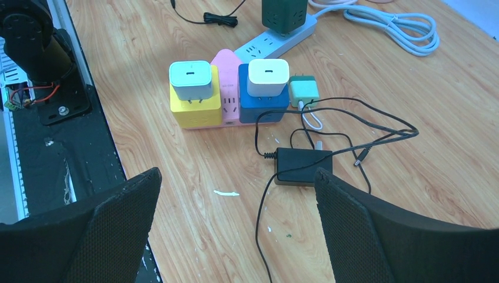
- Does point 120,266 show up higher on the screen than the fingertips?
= No
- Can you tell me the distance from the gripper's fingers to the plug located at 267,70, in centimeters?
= 15.1
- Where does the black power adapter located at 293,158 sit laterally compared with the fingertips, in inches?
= right 2.6
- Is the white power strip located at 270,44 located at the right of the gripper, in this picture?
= Yes
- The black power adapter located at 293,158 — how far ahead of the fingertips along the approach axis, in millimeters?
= 110
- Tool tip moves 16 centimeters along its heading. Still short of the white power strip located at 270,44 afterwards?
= Yes
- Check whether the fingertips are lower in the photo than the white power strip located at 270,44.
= Yes
